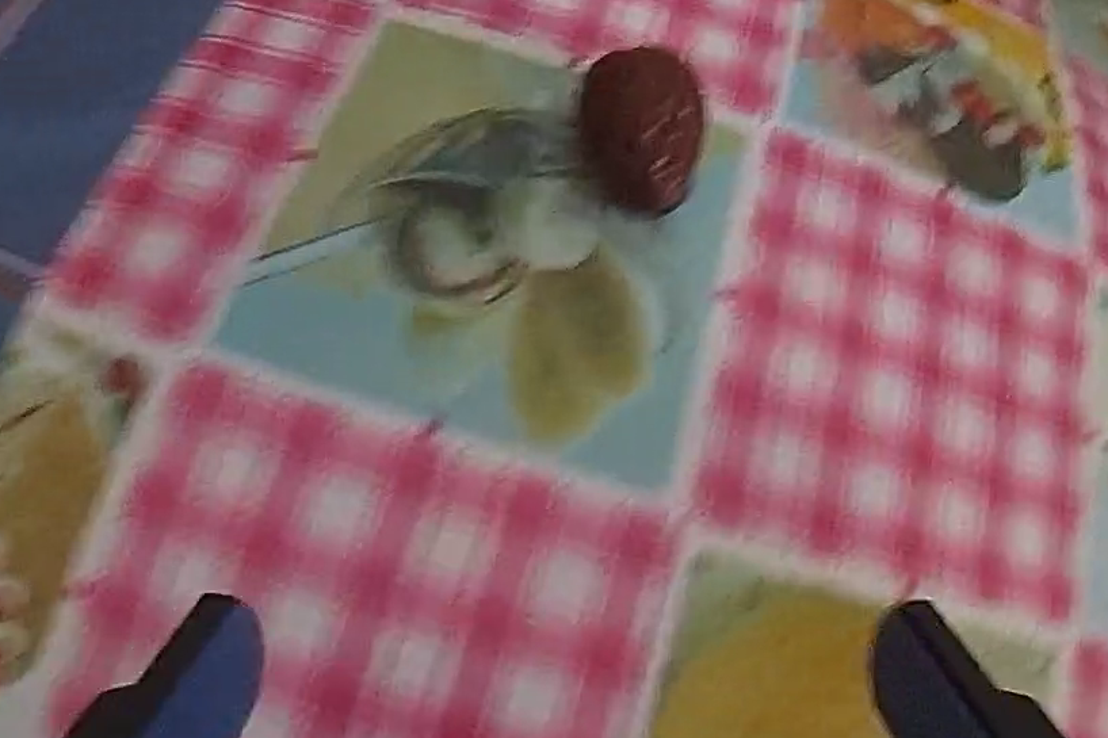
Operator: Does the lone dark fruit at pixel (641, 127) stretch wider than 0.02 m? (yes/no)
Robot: Yes.
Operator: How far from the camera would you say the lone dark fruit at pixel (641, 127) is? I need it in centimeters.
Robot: 19.3 cm, roughly.
